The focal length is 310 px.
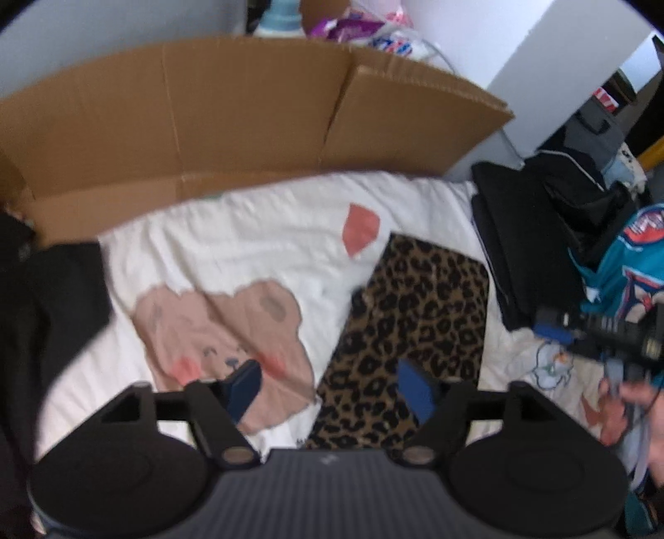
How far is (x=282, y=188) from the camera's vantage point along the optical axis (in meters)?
0.402

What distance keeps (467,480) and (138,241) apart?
0.395 m

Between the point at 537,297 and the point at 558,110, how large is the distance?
0.329 m

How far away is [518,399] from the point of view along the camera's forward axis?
0.075 meters

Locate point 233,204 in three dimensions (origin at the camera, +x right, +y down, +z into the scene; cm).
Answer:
(-12.6, -11.3, 37.6)

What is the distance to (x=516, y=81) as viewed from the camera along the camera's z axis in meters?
0.295

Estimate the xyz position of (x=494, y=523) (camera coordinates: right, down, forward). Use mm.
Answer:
(28, 39, 34)

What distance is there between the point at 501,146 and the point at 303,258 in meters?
0.397

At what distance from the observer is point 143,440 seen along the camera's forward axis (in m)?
0.056

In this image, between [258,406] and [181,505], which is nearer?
[181,505]

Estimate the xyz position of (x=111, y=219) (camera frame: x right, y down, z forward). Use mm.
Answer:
(-328, -107, 365)

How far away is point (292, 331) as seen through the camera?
346mm

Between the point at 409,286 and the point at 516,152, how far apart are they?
356 millimetres

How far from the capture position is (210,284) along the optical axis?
335 millimetres

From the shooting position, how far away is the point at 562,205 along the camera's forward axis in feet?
1.523

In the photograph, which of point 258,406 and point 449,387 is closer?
point 449,387

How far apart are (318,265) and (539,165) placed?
0.522m

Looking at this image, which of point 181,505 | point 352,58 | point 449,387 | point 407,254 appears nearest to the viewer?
point 181,505

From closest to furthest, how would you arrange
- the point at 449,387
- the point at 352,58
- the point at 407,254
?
the point at 449,387 < the point at 352,58 < the point at 407,254

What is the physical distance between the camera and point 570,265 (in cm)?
46.0

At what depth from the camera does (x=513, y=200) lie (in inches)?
17.77

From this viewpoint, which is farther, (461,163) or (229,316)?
(461,163)

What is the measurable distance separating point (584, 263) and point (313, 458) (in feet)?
2.117
